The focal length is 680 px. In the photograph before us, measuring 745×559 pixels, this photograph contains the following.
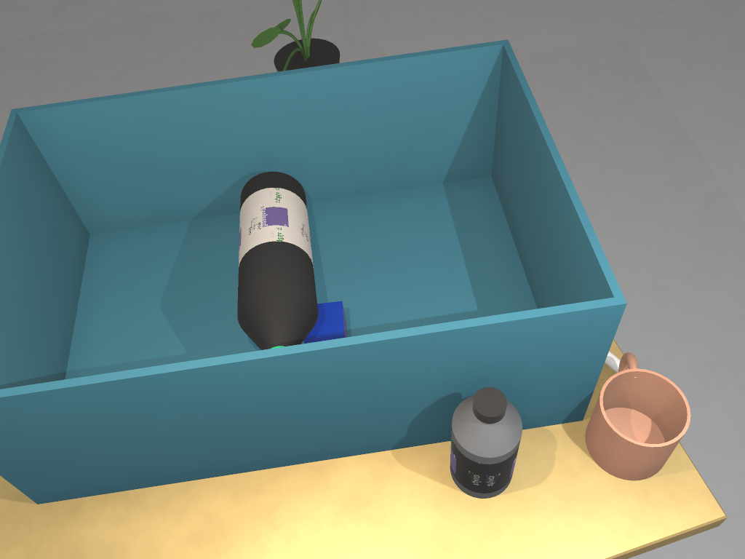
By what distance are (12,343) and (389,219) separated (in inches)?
19.31

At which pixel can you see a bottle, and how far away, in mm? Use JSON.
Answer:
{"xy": [484, 443], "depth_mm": 619}

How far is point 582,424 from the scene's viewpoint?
2.450 ft

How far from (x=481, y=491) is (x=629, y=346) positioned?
112.8 centimetres

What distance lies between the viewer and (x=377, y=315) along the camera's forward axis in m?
0.853

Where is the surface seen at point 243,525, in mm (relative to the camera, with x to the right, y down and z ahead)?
(-134, 255, 705)

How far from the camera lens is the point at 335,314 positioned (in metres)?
0.800

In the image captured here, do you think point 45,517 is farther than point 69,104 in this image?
No

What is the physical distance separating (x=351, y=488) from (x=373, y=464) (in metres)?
0.035

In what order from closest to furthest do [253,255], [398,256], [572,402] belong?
[572,402] → [253,255] → [398,256]

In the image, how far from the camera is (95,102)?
809 millimetres

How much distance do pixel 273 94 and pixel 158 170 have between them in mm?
194

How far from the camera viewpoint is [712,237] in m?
1.877

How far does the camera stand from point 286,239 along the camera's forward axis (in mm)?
784

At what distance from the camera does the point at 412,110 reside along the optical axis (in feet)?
2.880

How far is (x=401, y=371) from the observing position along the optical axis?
0.616 meters

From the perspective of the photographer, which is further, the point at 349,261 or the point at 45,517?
the point at 349,261

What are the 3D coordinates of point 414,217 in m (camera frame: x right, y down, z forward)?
(0.058, -0.086, 0.950)
